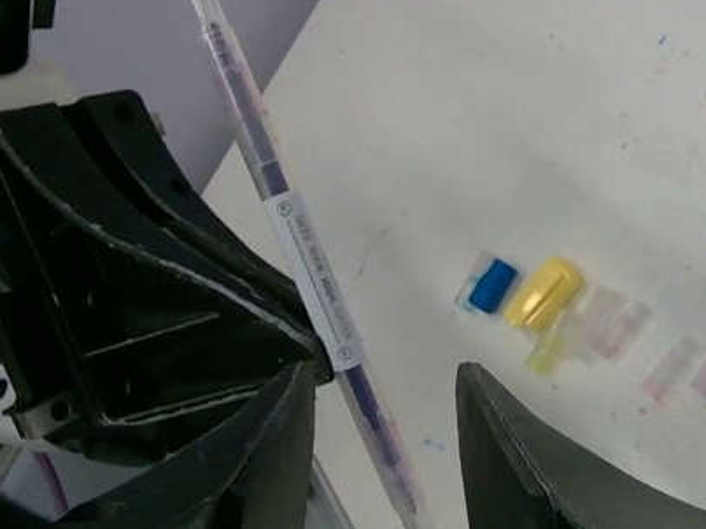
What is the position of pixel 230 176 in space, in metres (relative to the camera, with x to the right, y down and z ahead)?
(-0.121, -0.088, 0.687)

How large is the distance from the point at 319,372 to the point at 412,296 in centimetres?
28.6

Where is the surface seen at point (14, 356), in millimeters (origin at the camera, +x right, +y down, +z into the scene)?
(-101, 27, 211)

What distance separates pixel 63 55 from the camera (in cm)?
62.8

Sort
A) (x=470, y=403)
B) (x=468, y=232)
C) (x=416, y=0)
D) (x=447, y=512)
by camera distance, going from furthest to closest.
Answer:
(x=416, y=0) > (x=468, y=232) > (x=447, y=512) > (x=470, y=403)

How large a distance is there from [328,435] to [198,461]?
0.409 meters

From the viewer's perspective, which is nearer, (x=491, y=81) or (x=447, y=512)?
(x=447, y=512)

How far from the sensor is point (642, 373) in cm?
33.4

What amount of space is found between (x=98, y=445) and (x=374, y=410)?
98mm

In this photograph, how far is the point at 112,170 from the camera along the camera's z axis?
0.715 ft

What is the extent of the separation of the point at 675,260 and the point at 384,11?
341mm

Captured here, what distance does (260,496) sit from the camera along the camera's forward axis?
0.085m

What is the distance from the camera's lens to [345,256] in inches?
20.66

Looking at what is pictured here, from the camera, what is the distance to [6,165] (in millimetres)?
205

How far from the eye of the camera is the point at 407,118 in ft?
1.684

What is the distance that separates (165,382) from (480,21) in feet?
1.209

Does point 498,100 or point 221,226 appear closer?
point 221,226

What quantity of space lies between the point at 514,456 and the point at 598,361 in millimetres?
285

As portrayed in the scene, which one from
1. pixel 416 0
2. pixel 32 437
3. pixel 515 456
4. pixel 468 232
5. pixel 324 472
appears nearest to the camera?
pixel 515 456

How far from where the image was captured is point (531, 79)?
0.433 m

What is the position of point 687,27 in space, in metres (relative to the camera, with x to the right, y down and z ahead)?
(0.183, -0.130, 0.360)

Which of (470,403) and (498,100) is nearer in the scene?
(470,403)

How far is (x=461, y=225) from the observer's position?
0.445 m
